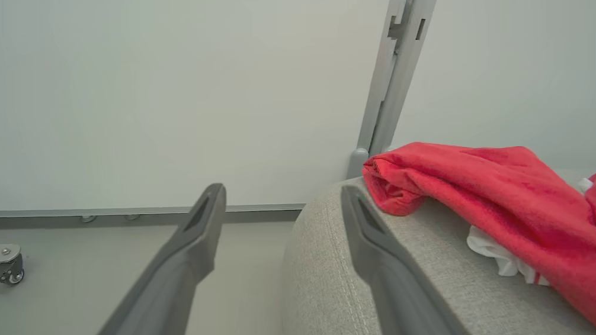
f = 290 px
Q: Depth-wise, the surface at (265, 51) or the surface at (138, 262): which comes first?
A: surface at (265, 51)
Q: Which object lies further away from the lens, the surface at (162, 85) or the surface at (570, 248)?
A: surface at (162, 85)
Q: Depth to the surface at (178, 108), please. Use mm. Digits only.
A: 538
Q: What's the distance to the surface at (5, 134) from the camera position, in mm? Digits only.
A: 503
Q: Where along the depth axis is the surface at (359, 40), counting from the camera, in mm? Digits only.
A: 530
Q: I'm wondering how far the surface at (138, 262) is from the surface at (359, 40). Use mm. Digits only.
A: 647
